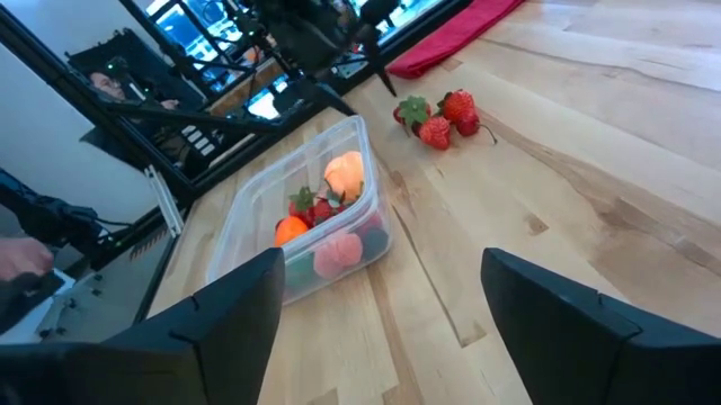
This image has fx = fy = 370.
Looking through the camera, the point at x=567, y=322 is about 0.07 m away.
In this photo, of the point at x=92, y=35 and the point at x=667, y=51, the more distant one is the point at x=92, y=35.
Comparing the point at x=593, y=180 and the point at x=562, y=43, the smaller distance from the camera belongs to the point at x=593, y=180.
The distance from the camera to the point at x=254, y=239 is 0.41 m.
The depth of the point at x=587, y=171 is 0.26 m.
Measured point to point, the point at x=567, y=322 and the point at x=562, y=43 are 0.42 m apart.
distance from the point at x=593, y=180 to the point at x=667, y=51 is roughly 0.15 m
